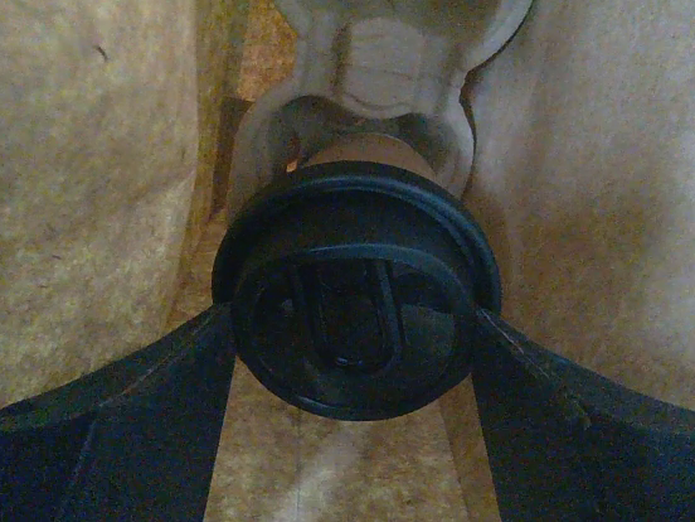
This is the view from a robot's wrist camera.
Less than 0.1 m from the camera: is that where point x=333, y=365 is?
Nope

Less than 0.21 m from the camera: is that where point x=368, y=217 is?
Yep

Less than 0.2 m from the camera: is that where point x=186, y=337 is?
Yep

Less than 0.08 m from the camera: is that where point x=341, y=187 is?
Nope

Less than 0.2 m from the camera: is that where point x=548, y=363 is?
Yep

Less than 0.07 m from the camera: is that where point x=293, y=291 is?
Nope

